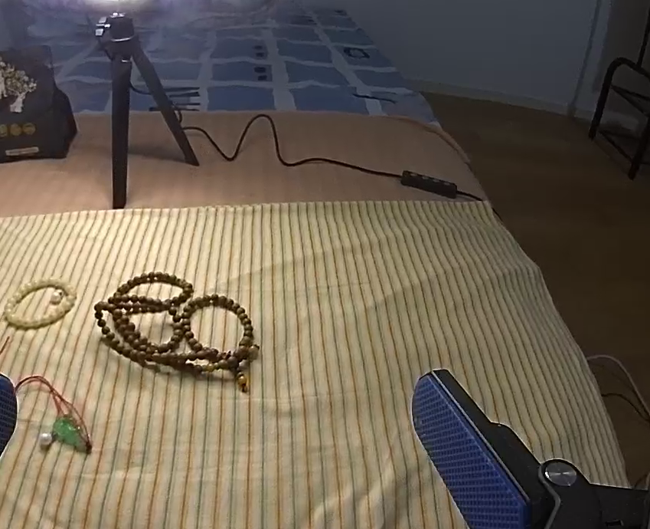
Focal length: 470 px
| the spot at x=204, y=287 depth estimate | 37 cm |
| lens-to-spot at x=270, y=68 distance | 87 cm |
| the spot at x=367, y=150 depth estimate | 60 cm |
| spatial distance the spot at x=595, y=358 to the spot at x=270, y=68 | 89 cm |
| straight-line distance the spot at x=582, y=431 to the spot at x=221, y=159 | 48 cm |
| measured depth of the spot at x=298, y=58 | 94 cm |
| the spot at x=582, y=431 depth from viewpoint | 32 cm |
